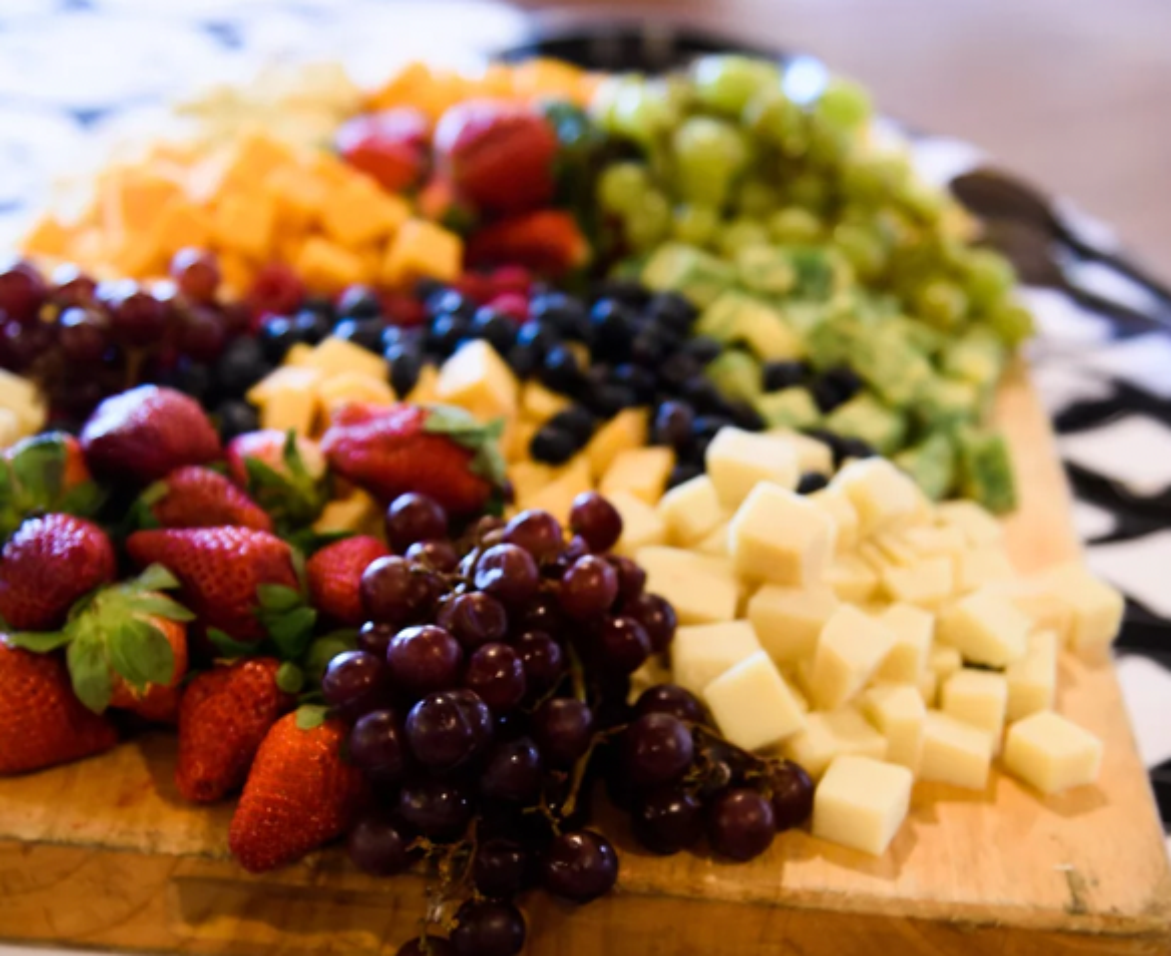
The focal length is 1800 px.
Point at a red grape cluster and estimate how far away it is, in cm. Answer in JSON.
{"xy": [528, 722], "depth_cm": 34.8}
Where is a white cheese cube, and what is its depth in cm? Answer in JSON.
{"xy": [781, 538], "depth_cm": 37.9}
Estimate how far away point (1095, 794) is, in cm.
38.1
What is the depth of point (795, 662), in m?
0.390
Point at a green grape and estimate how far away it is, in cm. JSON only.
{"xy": [732, 81], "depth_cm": 53.0}
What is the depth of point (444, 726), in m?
0.329
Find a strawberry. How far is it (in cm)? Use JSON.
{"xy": [418, 453], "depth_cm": 39.1}
